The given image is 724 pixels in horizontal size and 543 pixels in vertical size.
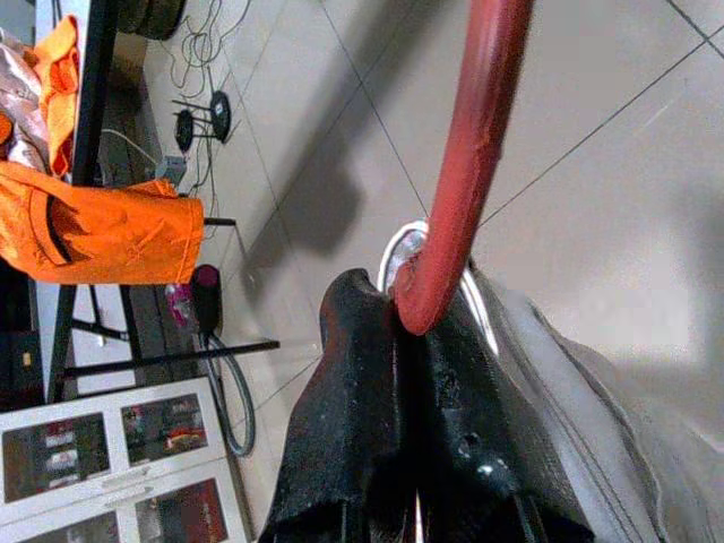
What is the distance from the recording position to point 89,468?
1.60m

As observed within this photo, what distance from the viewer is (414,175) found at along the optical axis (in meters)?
1.06

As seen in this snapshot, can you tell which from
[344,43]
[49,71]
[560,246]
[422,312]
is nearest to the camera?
[422,312]

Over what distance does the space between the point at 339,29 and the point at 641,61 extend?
30.30 inches

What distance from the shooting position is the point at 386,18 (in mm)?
1082

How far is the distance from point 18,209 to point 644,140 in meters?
0.97

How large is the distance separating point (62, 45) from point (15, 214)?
263 mm

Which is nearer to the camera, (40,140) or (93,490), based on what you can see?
(40,140)

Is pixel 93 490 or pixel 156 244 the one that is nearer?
pixel 156 244

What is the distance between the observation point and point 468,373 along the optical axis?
62 millimetres

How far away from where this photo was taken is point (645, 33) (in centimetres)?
70.2

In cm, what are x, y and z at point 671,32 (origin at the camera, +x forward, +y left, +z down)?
(67.7, -46.1, -34.7)

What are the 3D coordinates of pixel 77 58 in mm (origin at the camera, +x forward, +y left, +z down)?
(603, 377, -275)

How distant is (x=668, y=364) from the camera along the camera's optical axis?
71.6 cm

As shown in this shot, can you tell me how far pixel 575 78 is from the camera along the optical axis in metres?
0.78

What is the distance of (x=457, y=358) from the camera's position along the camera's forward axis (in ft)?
0.21

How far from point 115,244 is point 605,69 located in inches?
33.99
